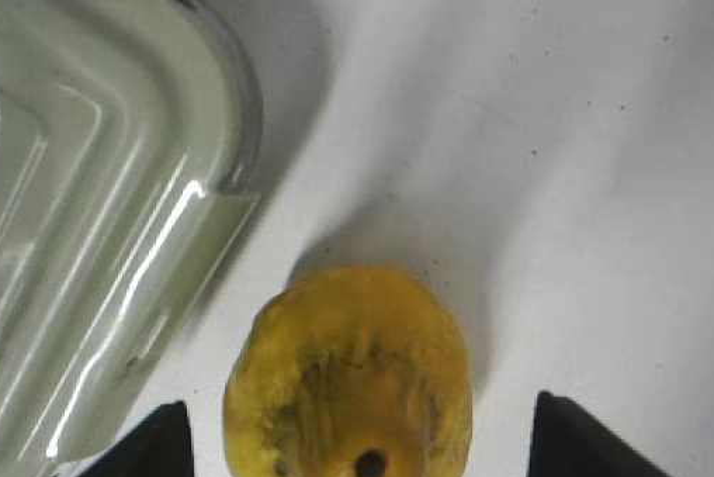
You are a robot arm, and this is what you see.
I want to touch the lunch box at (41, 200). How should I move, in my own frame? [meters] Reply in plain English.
In gripper coordinates, the offset from the fingertips to the lunch box is 0.069 m to the left, 0.030 m up and 0.050 m forward.
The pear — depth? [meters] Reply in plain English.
The pear sits 0.137 m from the camera.
